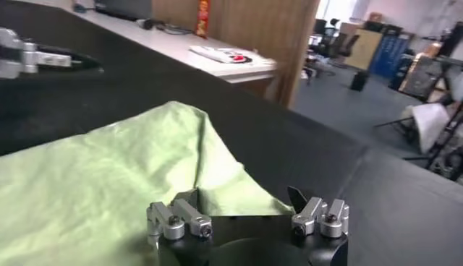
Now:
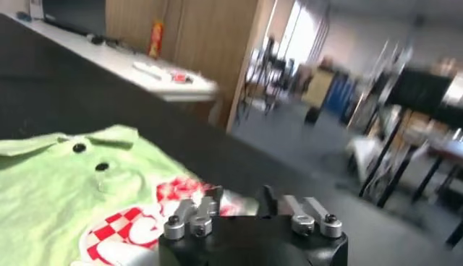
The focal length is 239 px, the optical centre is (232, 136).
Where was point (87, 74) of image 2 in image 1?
[157, 65]
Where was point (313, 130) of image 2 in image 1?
[362, 97]
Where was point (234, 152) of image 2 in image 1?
[335, 144]
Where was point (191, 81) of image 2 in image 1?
[250, 61]
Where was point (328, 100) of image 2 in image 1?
[375, 63]
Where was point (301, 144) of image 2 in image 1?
[349, 114]
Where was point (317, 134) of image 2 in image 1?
[366, 102]
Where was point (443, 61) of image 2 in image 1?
out of view
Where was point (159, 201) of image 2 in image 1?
hidden
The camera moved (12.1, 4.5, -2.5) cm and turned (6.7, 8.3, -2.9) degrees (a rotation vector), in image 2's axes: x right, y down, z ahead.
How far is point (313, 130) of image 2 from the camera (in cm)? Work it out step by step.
Same point in image 1: (362, 97)
Lens distortion: small
Without the rotation = (362, 97) rotated by (-6.7, -8.3, 2.9) degrees = (320, 132)
Shift in x = 320 - 313 = 7 px, too small to triangulate
Estimated depth ≈ 450.4 cm
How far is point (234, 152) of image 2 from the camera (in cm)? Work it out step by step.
Same point in image 1: (335, 144)
Lens distortion: small
Without the rotation = (335, 144) rotated by (-6.7, -8.3, 2.9) degrees = (296, 175)
Shift in x = 296 - 234 = 62 px
Pixels from centre = 296 - 232 = 64 px
Depth = (focal length * move right - pixels from centre * move ahead) / shift = (239 * 12.1 - 64 * (-2.5)) / 62 = (2891.9 - (-160)) / 62 = 3051.9 / 62 = 49.2 cm
